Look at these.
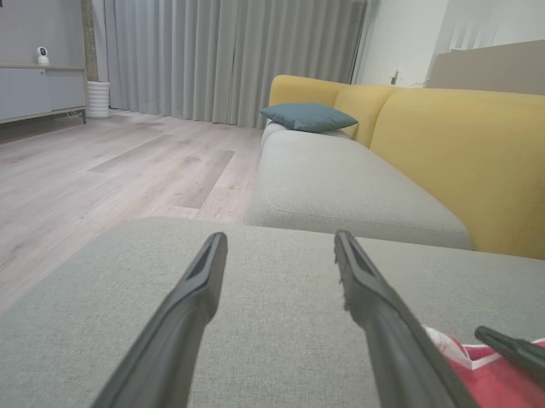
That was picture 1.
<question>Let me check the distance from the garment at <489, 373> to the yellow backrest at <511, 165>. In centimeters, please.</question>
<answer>63.7 cm.</answer>
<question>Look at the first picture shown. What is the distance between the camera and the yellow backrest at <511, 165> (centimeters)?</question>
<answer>63.8 cm.</answer>
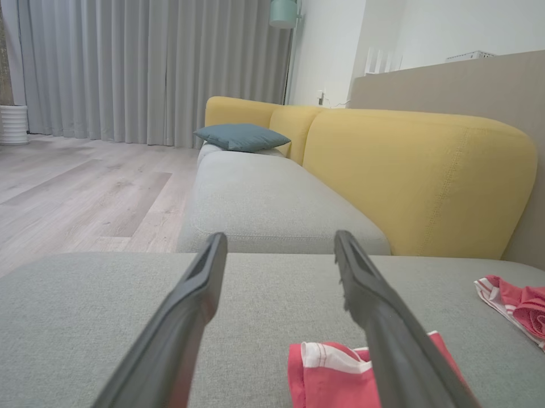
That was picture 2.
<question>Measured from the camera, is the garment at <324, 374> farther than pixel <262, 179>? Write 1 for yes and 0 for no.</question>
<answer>0</answer>
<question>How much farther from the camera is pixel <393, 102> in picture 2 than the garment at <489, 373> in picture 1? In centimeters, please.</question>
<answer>119.6 cm.</answer>
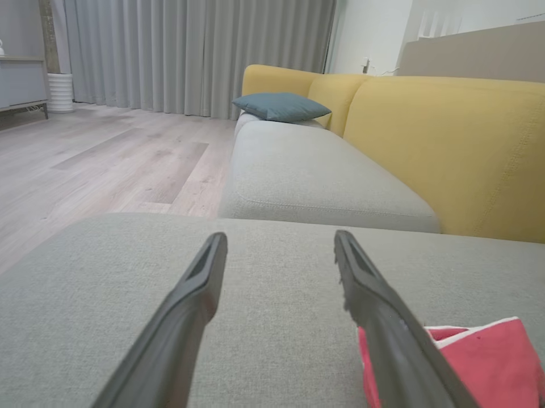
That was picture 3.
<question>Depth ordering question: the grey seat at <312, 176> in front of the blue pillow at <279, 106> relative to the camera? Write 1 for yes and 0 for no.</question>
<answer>1</answer>
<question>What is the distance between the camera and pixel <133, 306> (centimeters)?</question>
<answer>26.7 cm.</answer>
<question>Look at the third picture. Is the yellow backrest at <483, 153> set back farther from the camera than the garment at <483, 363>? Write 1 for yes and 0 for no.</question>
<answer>1</answer>
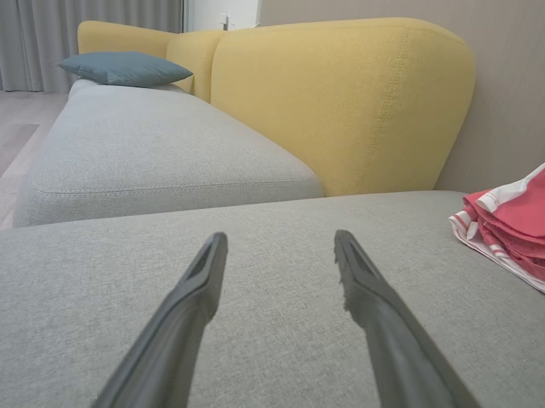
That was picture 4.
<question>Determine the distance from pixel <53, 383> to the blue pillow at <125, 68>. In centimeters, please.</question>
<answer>151.4 cm.</answer>
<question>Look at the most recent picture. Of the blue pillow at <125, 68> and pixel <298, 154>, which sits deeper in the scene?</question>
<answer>The blue pillow at <125, 68>.</answer>
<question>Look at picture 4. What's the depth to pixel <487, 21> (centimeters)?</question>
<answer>62.6 cm.</answer>
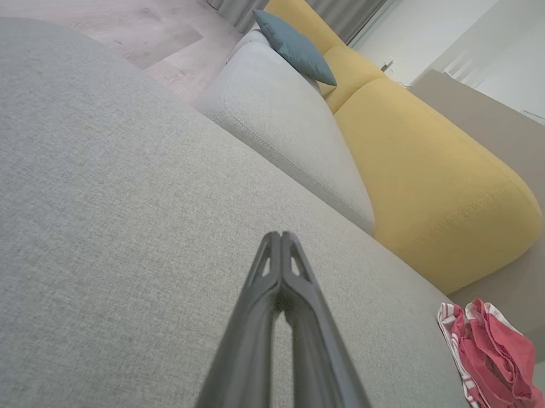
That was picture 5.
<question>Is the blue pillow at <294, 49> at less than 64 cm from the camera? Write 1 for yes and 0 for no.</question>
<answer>0</answer>
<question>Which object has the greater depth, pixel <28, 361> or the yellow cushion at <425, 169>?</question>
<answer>The yellow cushion at <425, 169>.</answer>
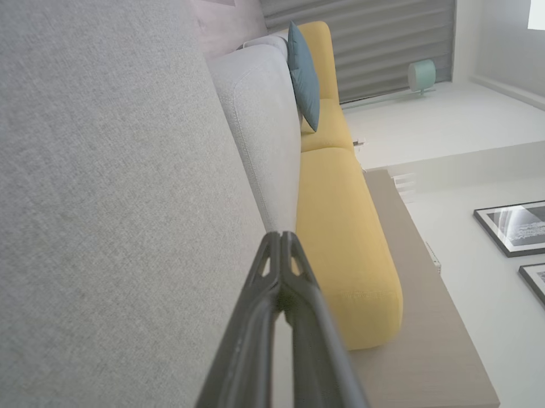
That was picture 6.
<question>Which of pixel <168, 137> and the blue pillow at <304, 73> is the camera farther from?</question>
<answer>The blue pillow at <304, 73>.</answer>
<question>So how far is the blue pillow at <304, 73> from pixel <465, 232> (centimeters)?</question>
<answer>135.6 cm.</answer>
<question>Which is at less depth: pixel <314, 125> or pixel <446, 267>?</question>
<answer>Pixel <446, 267>.</answer>
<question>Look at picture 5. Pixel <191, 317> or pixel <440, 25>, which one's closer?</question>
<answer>Pixel <191, 317>.</answer>
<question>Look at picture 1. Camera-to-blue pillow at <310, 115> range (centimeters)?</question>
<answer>170.4 cm.</answer>
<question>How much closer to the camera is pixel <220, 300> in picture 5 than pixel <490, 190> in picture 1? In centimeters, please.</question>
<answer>47.9 cm.</answer>
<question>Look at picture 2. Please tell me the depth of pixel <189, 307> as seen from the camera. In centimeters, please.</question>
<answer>7.1 cm.</answer>
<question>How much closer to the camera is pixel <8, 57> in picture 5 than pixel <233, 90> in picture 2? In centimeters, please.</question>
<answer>332.8 cm.</answer>
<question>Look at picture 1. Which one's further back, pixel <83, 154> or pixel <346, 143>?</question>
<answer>Pixel <83, 154>.</answer>
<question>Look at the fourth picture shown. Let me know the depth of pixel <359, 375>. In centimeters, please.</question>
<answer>15.2 cm.</answer>
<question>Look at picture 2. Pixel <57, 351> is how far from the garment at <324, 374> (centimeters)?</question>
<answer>25.6 cm.</answer>
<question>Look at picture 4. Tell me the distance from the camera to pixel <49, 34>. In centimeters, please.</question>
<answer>262.3 cm.</answer>
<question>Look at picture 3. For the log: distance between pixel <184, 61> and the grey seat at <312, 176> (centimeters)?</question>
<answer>330.0 cm.</answer>
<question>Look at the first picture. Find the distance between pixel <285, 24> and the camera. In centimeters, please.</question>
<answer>329.3 cm.</answer>
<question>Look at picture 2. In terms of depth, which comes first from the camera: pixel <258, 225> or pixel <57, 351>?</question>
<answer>Pixel <57, 351>.</answer>
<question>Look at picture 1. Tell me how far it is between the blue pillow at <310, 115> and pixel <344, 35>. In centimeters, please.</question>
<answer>227.6 cm.</answer>
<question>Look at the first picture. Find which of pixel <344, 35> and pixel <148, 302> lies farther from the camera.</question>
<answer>Pixel <344, 35>.</answer>
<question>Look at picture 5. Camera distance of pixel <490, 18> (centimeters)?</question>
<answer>151.7 cm.</answer>
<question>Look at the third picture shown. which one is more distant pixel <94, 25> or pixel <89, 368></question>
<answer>Pixel <94, 25>.</answer>
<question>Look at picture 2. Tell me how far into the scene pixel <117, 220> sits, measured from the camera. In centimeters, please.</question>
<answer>138.8 cm.</answer>
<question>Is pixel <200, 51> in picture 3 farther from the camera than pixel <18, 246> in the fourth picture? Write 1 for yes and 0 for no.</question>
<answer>1</answer>
